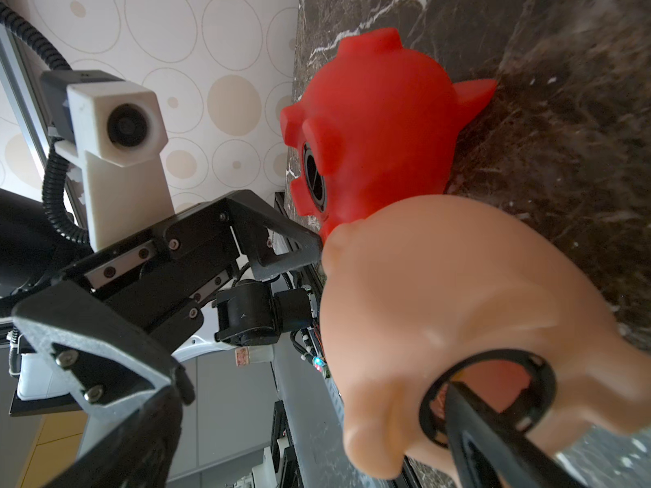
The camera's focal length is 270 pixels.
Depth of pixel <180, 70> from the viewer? I'd say 19in.
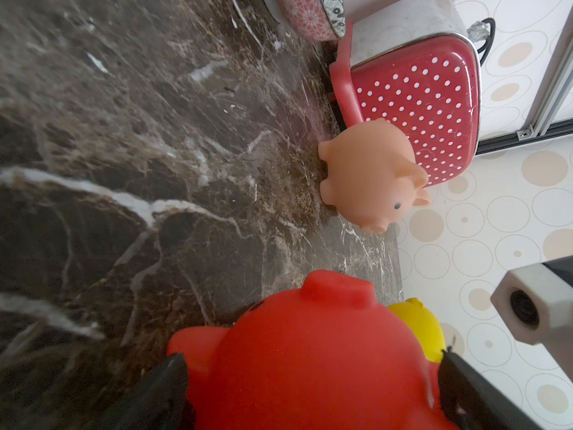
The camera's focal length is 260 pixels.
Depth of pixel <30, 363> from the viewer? I'd say 3in.
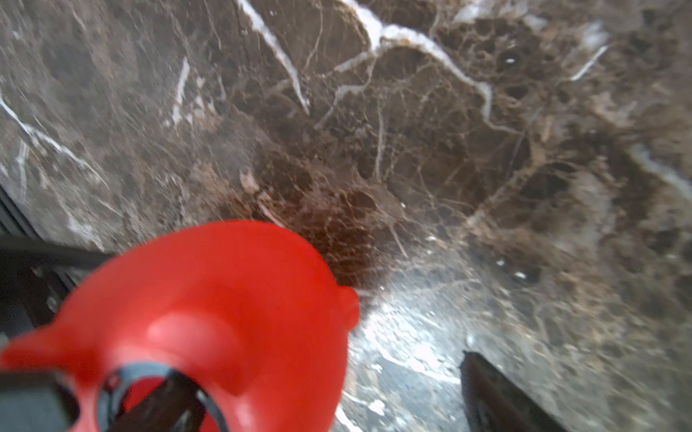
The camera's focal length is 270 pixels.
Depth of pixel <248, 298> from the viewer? I'd say 3in.
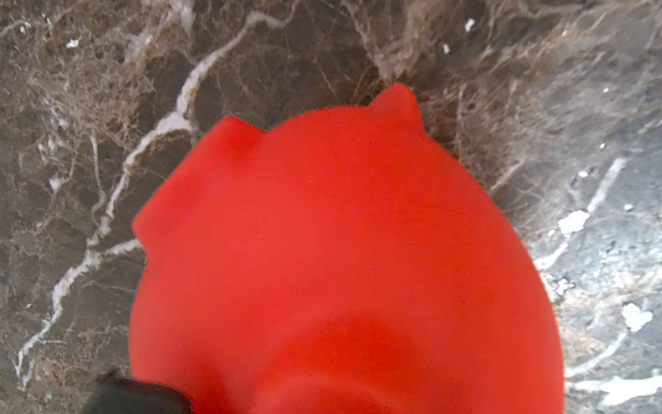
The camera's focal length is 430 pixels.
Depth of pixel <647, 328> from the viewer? I'd say 6in.
